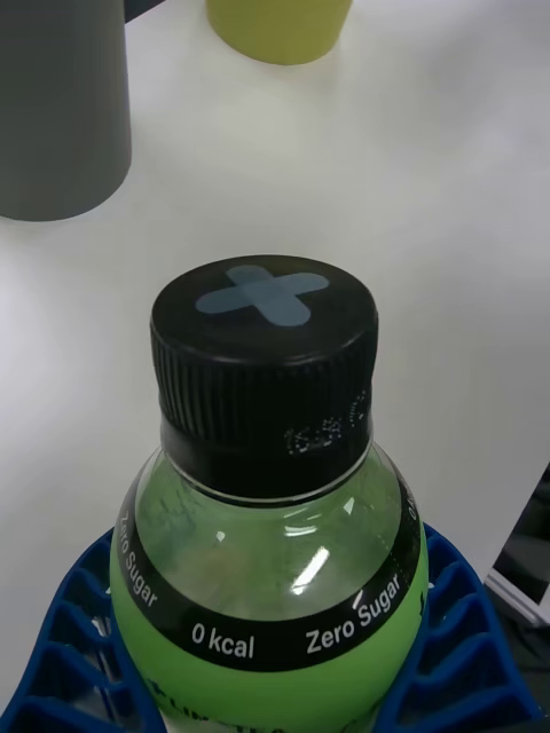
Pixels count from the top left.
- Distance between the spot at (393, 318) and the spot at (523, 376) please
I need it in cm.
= 13.4
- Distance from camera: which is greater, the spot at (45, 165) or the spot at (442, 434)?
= spot at (442, 434)
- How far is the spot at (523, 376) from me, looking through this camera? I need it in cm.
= 42.1
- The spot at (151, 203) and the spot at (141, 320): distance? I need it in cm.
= 11.8
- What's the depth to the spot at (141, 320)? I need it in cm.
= 37.7
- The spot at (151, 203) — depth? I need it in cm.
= 41.4
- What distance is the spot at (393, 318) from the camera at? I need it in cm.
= 41.7
